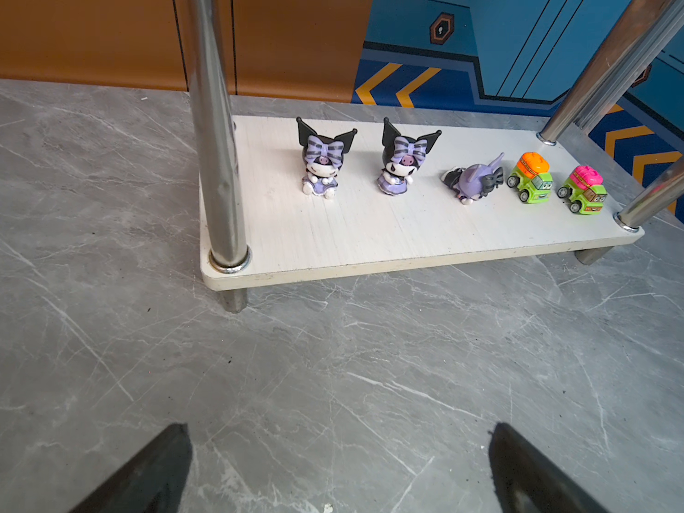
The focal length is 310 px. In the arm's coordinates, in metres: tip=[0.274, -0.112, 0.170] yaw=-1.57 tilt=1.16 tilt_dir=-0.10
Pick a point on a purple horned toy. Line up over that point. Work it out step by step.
Purple horned toy: at (324, 150)
Spot straight below the gripper: (292, 490)
Gap right in the picture ≈ -0.004 m
Gap up in the picture ≈ 0.210 m
Picture right, in the arm's axes = (cos(yaw), sin(yaw)) = (cos(-1.57), sin(-1.57)) = (0.001, -1.000)
Picture up, in the arm's axes = (-sin(yaw), cos(yaw)) = (1.000, 0.001)
Move = gap right * picture right + gap up * picture up = -0.004 * (0.001, -1.000) + 0.210 * (1.000, 0.001) = (0.210, 0.004) m
Goal = tip + move = (0.274, -0.112) + (0.210, 0.004) = (0.484, -0.108) m
Distance to move = sqrt(0.210^2 + 0.004^2) = 0.210 m
Already lined up (within 0.02 m)? 0.210 >= 0.02, so no
